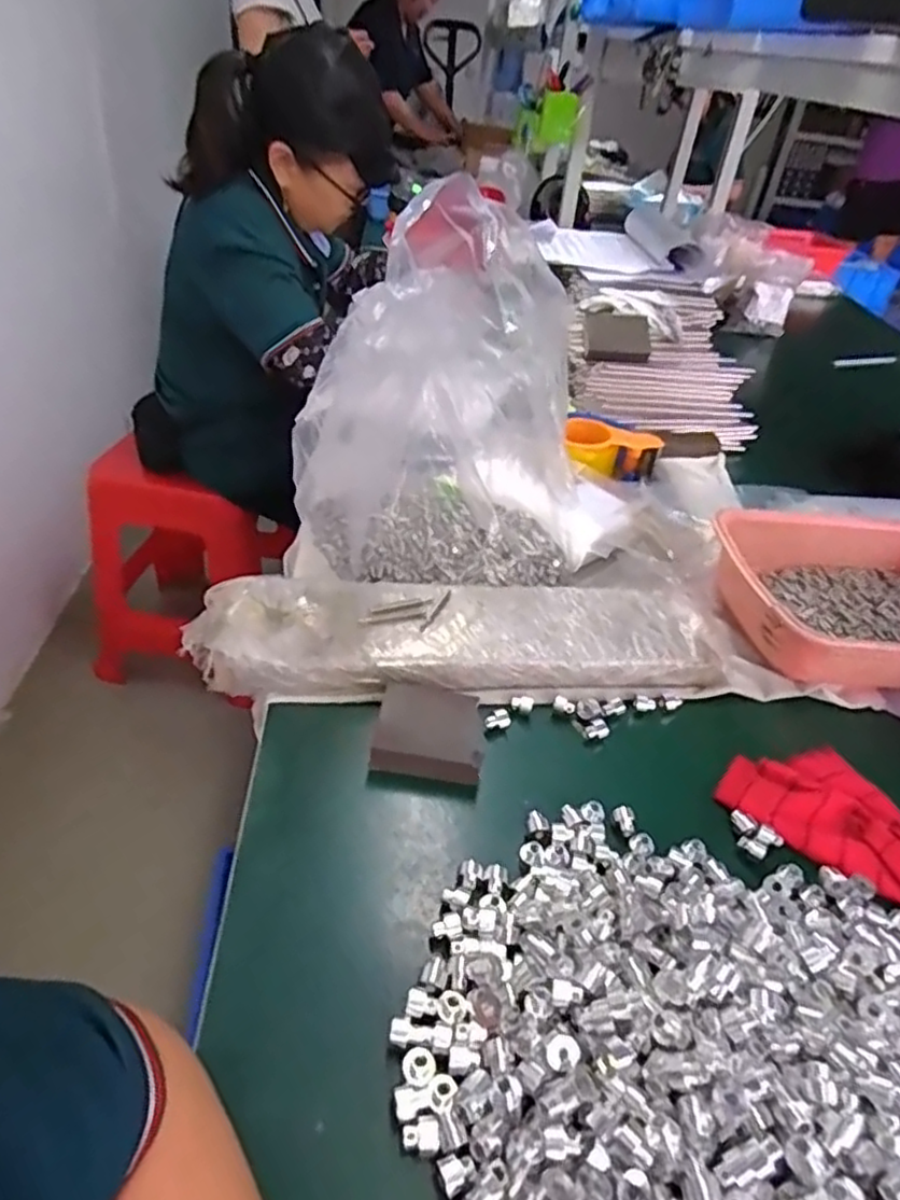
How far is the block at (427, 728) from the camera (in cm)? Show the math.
Endpoints: (374, 727), (484, 745)
Actual span ≈ 8.6 cm
Span in pixels = sqrt((484 - 374)^2 + (745 - 727)^2) = 111 px
Focal length ≈ 720 px
Distance = focal length * actual span / span in pixels = 720 * 8.6 / 111 = 55.8 cm
